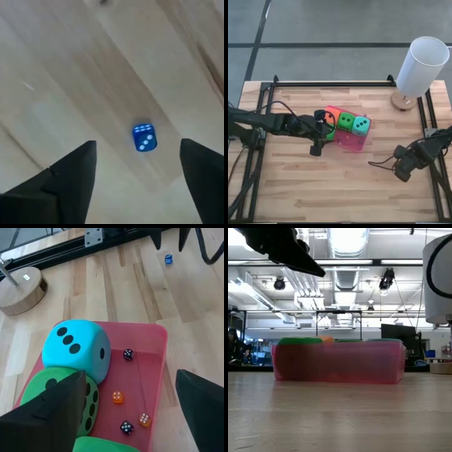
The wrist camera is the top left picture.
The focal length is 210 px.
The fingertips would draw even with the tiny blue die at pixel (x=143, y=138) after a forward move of 2.1 centimeters.
